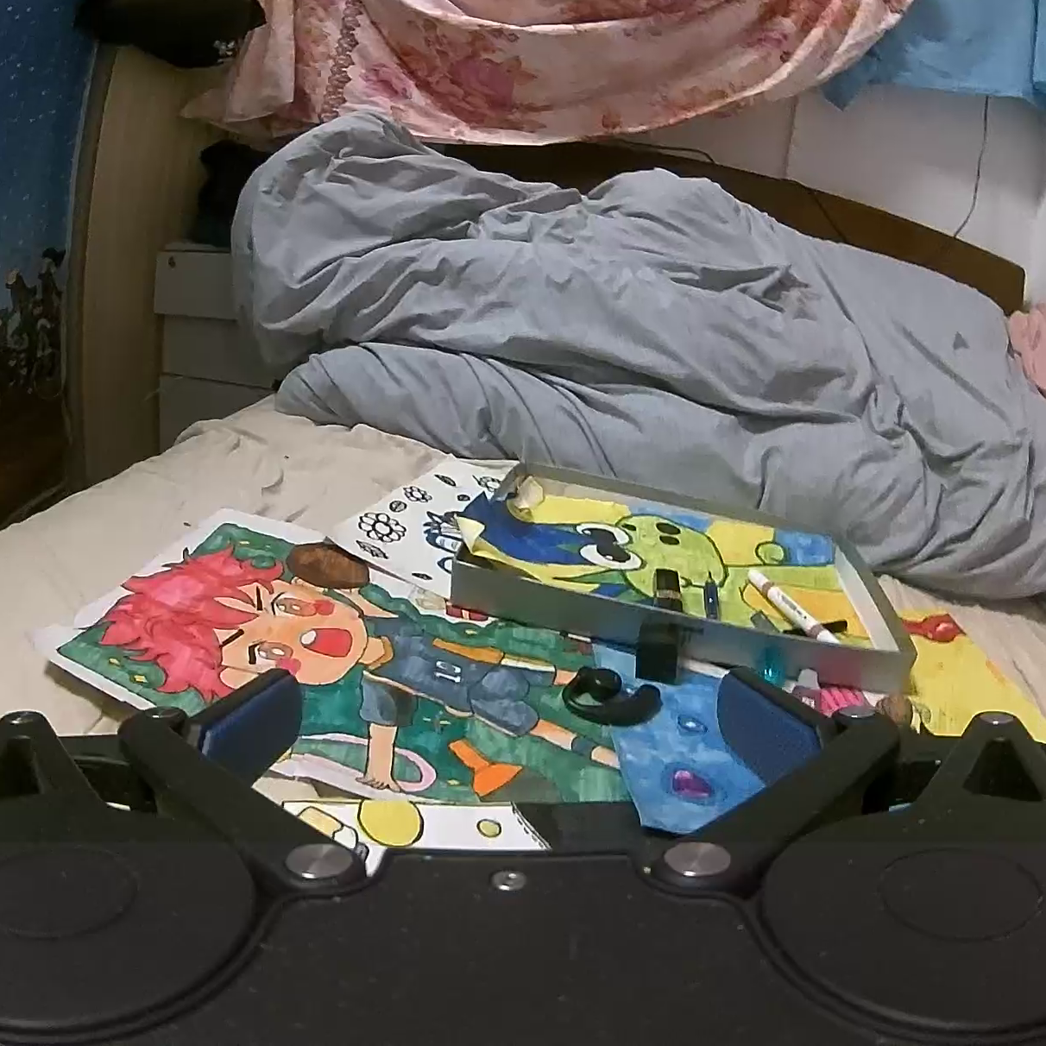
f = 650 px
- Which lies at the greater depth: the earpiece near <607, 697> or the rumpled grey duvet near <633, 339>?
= rumpled grey duvet
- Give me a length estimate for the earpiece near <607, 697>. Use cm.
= 5.6
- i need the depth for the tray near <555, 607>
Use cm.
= 43.5
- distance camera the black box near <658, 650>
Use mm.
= 397
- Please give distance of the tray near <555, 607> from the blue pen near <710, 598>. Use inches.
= 5.4
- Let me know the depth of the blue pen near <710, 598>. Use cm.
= 48.9
